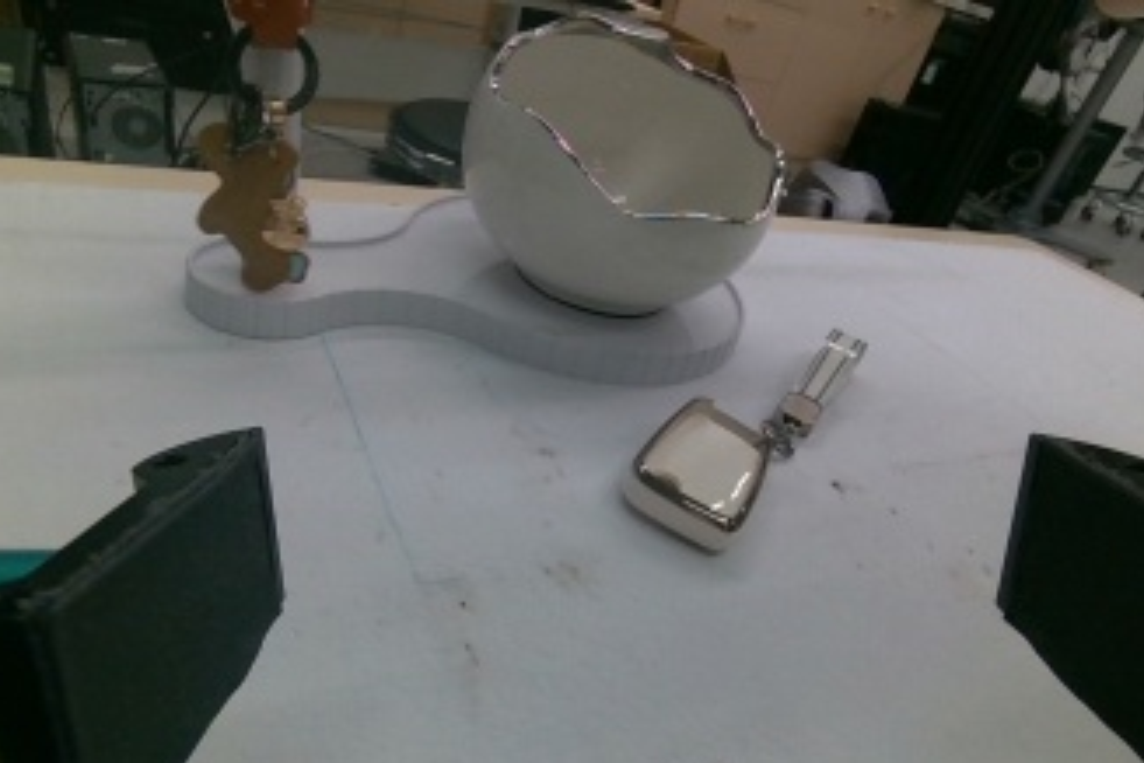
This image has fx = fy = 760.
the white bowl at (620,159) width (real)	12 centimeters
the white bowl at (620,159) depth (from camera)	37 centimeters
